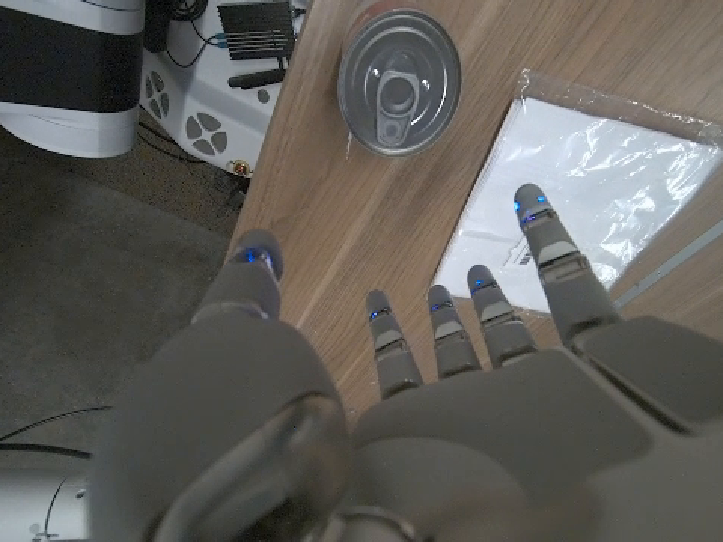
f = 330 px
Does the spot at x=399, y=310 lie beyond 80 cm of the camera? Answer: No.
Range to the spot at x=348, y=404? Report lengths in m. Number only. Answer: 0.579
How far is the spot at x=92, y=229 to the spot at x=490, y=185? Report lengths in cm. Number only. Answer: 129.6
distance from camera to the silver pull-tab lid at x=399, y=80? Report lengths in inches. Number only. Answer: 7.4
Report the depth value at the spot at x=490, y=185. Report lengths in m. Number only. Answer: 0.326
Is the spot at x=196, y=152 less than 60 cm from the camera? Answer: No.
